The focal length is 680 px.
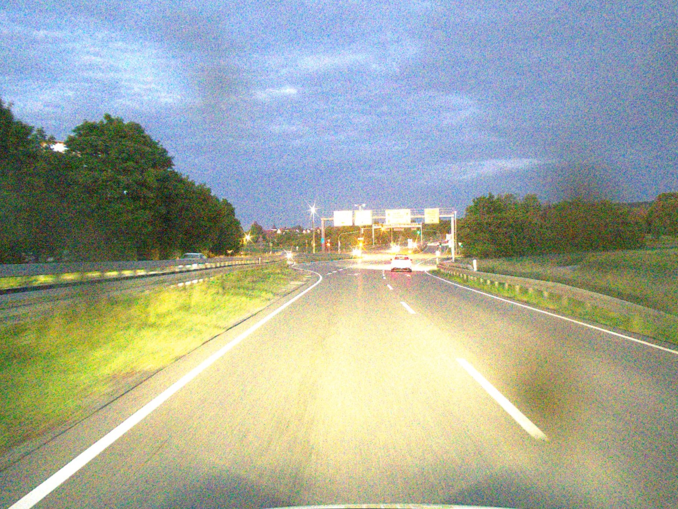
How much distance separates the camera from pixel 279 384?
26.1 feet

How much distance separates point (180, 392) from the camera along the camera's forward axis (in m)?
7.57

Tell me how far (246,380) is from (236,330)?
5.44 meters

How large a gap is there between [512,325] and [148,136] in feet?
167

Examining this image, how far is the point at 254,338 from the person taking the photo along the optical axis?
12180 millimetres

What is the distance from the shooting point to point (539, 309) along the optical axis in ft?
60.2

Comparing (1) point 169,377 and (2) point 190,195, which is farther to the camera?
(2) point 190,195

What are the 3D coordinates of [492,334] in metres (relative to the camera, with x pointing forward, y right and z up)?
(12.61, 2.85, -1.41)

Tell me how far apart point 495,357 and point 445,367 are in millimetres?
1261

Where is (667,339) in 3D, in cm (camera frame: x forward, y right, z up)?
(1195, 582, -143)

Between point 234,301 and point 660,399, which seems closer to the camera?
point 660,399

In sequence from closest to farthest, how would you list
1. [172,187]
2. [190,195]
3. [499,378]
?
[499,378] → [172,187] → [190,195]

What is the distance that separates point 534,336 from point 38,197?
44789mm

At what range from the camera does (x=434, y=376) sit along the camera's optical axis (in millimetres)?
8347

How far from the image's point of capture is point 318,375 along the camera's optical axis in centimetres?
847

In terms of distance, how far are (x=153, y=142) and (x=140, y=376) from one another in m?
61.4

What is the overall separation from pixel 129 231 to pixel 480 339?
5166cm

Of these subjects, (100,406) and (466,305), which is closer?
(100,406)

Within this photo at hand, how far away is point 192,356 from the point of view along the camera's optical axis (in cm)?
1021

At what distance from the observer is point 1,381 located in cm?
731

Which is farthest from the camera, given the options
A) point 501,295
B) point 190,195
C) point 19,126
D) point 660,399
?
point 190,195

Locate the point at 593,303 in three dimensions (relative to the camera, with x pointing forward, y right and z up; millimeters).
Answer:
(17957, 6761, -1238)

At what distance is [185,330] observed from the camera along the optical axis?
1283 cm
